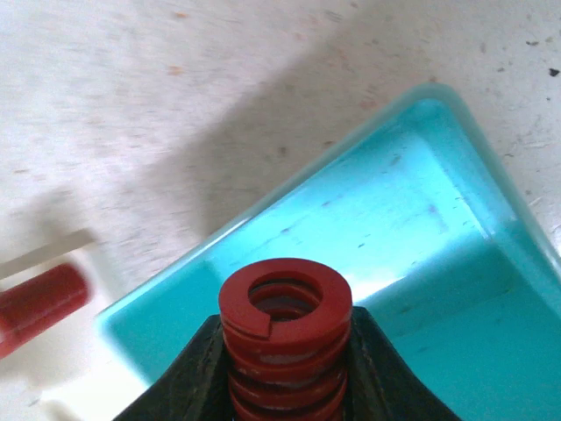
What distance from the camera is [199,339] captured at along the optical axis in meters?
0.075

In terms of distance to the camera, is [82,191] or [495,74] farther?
[82,191]

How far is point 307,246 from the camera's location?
172mm

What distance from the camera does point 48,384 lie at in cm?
27.1

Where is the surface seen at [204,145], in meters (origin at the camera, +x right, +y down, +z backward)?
(-0.037, -0.033, -0.174)

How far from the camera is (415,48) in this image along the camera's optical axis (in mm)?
135

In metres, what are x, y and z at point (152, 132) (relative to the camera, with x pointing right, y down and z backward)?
(-0.067, -0.041, -0.181)

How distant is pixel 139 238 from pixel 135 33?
11.1 cm

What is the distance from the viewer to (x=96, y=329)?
22.1cm

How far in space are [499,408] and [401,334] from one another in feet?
0.183

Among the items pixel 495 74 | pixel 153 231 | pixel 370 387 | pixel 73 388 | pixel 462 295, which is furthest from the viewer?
pixel 73 388

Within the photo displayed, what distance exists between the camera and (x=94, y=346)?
0.737 feet

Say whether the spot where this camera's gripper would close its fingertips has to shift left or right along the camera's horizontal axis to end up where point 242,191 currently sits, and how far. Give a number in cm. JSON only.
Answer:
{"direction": "left", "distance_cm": 1.9}

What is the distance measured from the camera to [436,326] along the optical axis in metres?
0.161

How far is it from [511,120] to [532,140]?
1.1cm

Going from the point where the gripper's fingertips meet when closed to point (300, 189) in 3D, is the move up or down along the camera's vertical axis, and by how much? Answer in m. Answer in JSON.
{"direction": "up", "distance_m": 0.042}

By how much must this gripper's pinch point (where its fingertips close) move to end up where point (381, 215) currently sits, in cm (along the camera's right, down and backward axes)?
(4.7, -3.0, -6.1)

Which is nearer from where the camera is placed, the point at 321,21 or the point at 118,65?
the point at 321,21

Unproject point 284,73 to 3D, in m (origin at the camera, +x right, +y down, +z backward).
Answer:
(0.003, -0.061, -0.153)

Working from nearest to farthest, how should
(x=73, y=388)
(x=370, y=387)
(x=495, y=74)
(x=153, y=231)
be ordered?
(x=370, y=387) → (x=495, y=74) → (x=153, y=231) → (x=73, y=388)

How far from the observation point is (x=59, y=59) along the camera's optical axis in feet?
0.605

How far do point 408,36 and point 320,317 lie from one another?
0.388ft

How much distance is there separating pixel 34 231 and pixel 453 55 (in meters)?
0.263

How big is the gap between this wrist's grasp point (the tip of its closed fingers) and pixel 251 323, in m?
0.024

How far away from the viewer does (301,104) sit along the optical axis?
6.08 inches

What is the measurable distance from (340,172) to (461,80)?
0.198ft
